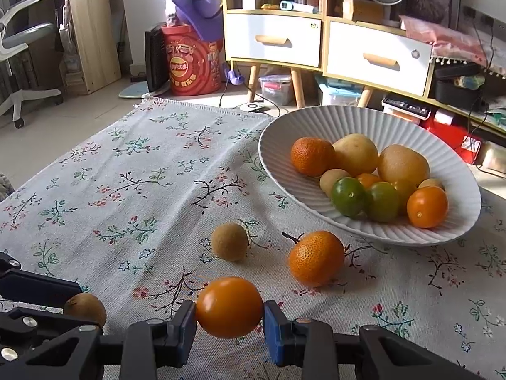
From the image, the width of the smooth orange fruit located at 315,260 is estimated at 0.031 metres.
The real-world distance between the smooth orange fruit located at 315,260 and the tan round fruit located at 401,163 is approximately 0.128 metres.
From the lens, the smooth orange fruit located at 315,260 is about 0.180 metres away.
